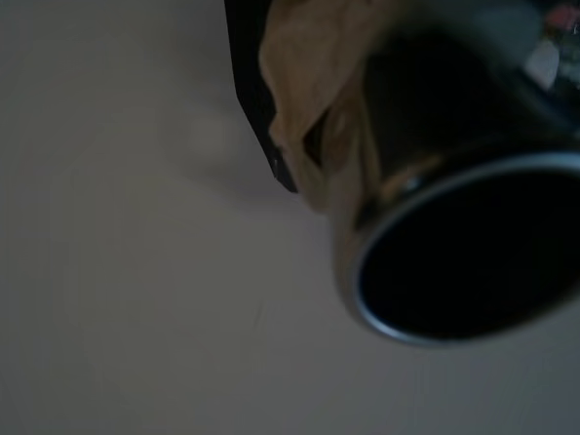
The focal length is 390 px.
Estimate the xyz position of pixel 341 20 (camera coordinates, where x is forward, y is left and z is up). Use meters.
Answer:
(0.068, -0.009, 0.034)

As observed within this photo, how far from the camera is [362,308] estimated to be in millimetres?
61

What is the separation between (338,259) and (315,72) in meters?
0.03

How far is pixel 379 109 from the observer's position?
0.189ft

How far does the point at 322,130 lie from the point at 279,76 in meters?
0.02

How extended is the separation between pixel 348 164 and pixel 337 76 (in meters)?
0.02

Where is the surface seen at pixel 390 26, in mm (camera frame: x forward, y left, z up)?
(63, -16, 31)

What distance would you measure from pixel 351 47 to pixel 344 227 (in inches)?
1.23

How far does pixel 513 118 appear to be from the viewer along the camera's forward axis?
0.05 meters

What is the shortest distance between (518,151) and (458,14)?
0.03 metres

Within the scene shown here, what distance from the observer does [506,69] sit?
7.1 cm

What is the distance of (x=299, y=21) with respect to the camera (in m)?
0.07

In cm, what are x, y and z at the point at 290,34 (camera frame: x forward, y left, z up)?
(7.3, 0.0, 3.4)

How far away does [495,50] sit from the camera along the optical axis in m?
0.08

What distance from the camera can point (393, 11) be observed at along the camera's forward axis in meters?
0.06

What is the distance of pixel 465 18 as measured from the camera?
69 millimetres

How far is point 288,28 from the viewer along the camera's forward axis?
7.4 centimetres
